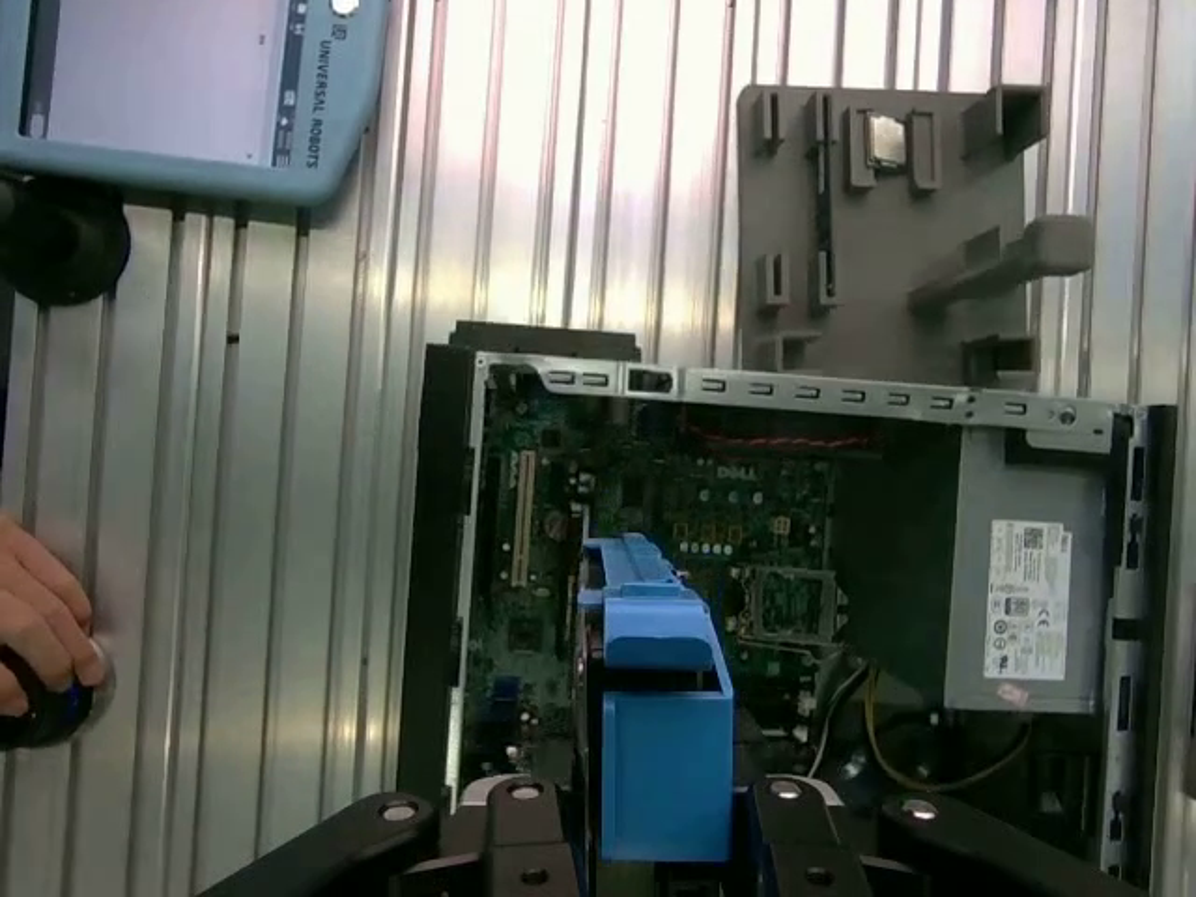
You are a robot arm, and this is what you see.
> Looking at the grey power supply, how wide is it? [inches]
It measures about 6.1 in.
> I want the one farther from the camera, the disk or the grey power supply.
I think the grey power supply.
